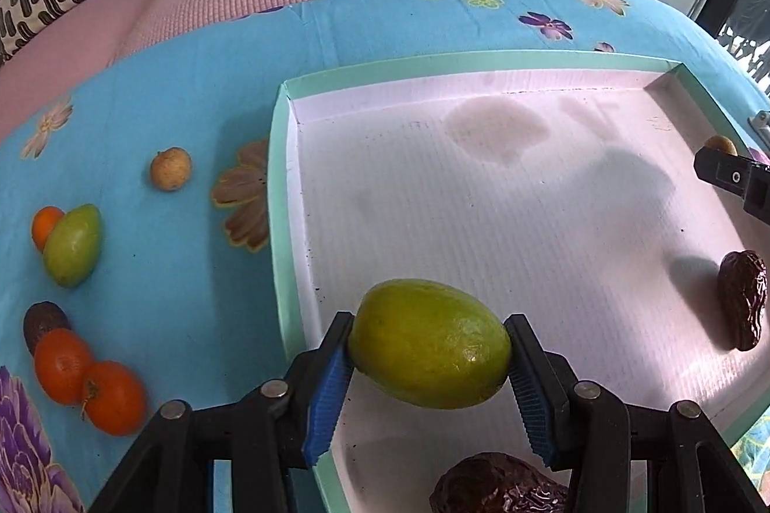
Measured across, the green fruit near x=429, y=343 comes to 47 mm.
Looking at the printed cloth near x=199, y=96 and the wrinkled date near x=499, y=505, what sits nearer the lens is the wrinkled date.
